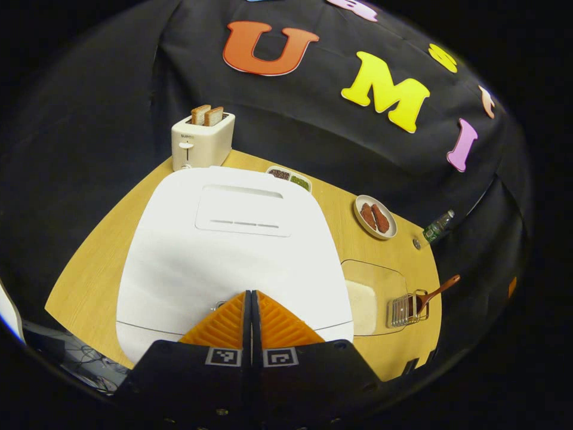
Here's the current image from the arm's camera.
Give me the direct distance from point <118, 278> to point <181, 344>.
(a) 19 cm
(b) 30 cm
(b) 30 cm
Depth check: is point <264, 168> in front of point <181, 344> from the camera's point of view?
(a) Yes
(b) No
(b) No
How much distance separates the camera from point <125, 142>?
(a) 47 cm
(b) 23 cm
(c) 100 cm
(a) 47 cm
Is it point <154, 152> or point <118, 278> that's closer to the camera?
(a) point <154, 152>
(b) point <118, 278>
(b) point <118, 278>
